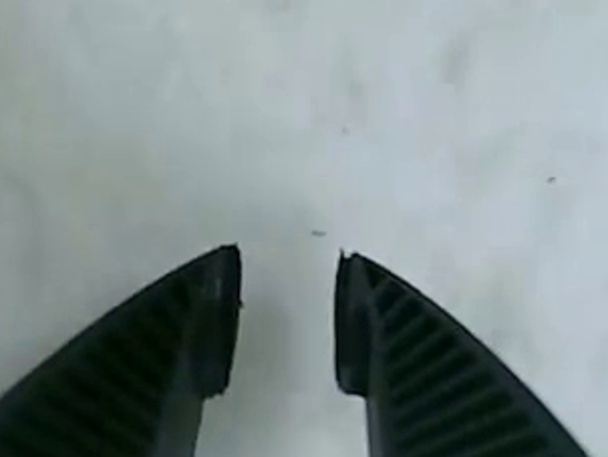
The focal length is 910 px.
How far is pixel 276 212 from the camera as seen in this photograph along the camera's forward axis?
0.155 m

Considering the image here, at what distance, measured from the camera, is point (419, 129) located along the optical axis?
0.511 feet

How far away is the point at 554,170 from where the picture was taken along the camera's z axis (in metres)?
0.156

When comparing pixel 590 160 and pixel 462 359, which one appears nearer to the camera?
pixel 462 359

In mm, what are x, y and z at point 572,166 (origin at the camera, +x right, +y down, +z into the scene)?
(47, -11, 156)

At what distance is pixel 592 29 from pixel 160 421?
0.103 meters

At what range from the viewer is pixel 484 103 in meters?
0.156

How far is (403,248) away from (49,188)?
61mm

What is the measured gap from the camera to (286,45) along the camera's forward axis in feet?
0.509

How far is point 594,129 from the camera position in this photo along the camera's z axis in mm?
157

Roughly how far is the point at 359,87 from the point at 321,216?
23 mm

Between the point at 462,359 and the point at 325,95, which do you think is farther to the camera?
the point at 325,95

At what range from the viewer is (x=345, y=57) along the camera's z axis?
0.156m

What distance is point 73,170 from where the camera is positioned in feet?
0.504

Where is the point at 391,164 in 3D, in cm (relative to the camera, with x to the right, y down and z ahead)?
(1.5, -1.1, 15.6)

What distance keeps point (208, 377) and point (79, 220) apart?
0.045 m

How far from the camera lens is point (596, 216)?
156 mm

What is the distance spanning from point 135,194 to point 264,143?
0.077 ft

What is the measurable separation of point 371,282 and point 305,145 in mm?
36

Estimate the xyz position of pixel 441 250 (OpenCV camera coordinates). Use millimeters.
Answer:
(24, 4, 156)
